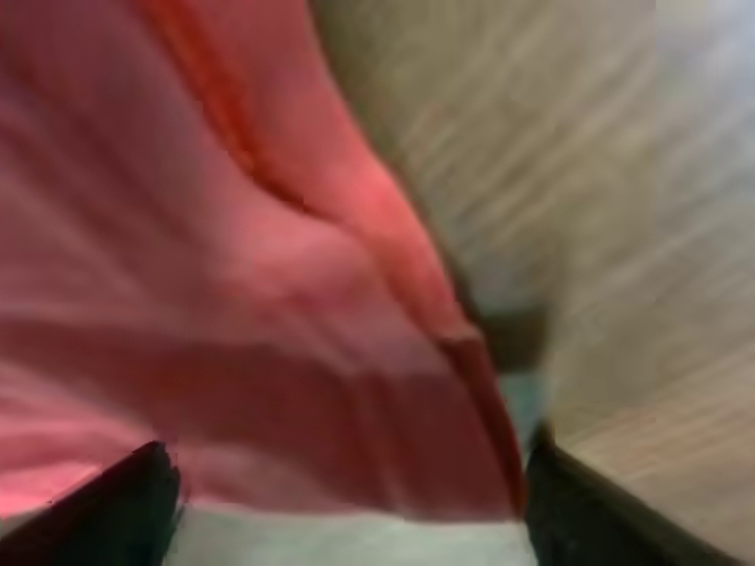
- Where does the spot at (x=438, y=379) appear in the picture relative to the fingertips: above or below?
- Above.
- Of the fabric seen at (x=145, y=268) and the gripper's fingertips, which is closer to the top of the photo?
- The fabric seen at (x=145, y=268).
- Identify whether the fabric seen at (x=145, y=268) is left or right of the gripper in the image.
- Left.
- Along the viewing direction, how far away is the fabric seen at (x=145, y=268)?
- 8.3cm.
